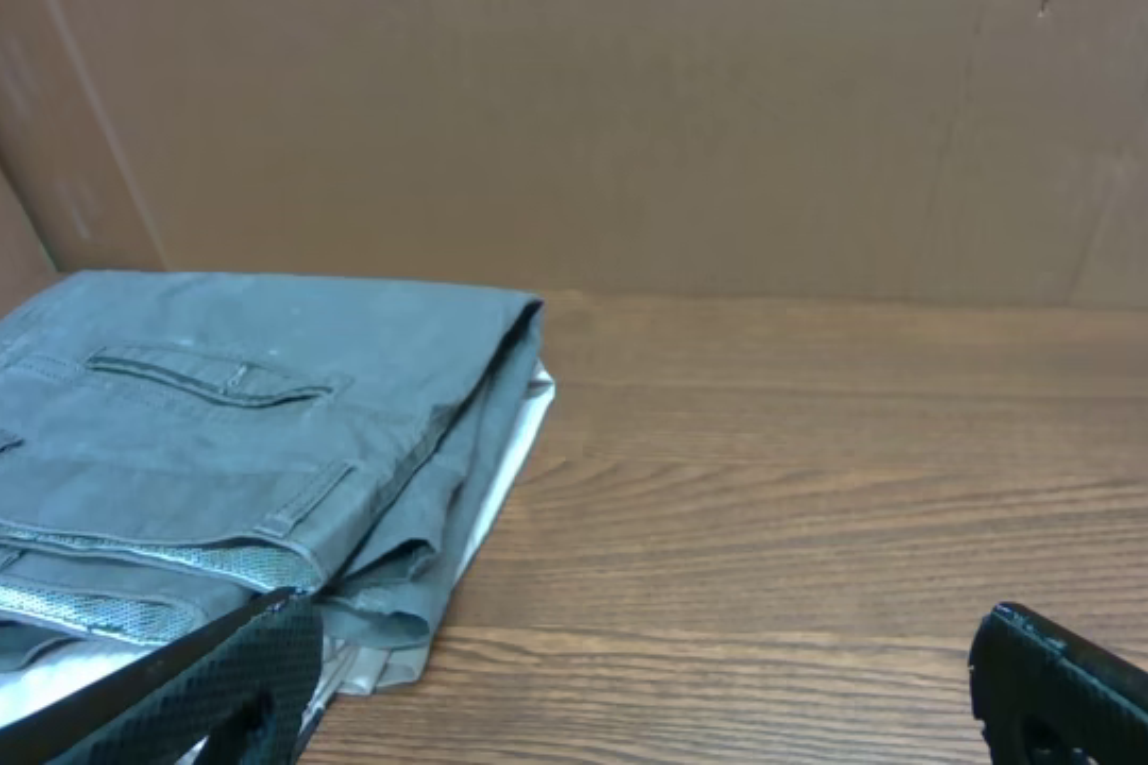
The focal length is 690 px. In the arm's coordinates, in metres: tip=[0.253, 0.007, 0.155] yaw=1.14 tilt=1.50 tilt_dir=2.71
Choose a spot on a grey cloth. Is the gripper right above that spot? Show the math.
Grey cloth: at (217, 413)
Where the gripper would land: below the picture
Offset right in the picture ≈ -0.200 m
Offset up in the picture ≈ 0.202 m
Picture right, in the arm's axes = (cos(yaw), sin(yaw)) = (cos(1.14), sin(1.14)) = (0.418, 0.909)
Picture up, in the arm's axes = (-sin(yaw), cos(yaw)) = (-0.909, 0.418)
Move = offset right * picture right + offset up * picture up = -0.200 * (0.418, 0.909) + 0.202 * (-0.909, 0.418) = (-0.267, -0.097) m
New position = tip + move = (0.253, 0.007) + (-0.267, -0.097) = (-0.014, -0.090) m
Length of the move = sqrt((-0.267)^2 + (-0.097)^2) = 0.284 m
Lined up (within 0.02 m)? 0.284 >= 0.02, so no
